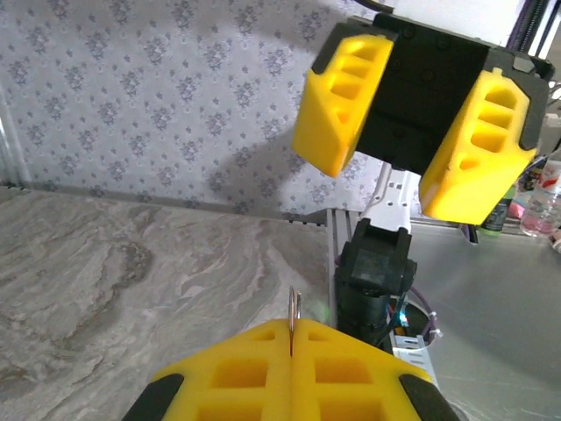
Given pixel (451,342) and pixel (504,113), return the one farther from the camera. Ranking pixel (451,342) and pixel (504,113) by depth, the farther comes out as pixel (451,342).
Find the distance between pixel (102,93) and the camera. Pixel (102,93) has a depth from the camera of 28 inches.
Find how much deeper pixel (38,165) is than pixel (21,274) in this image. The depth of pixel (38,165) exceeds that of pixel (21,274) by 11 inches.
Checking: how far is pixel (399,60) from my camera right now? The distance between the camera and pixel (399,60) comes out to 6 inches.
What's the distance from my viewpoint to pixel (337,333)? The estimated depth of pixel (337,333) from the camera is 3 inches.
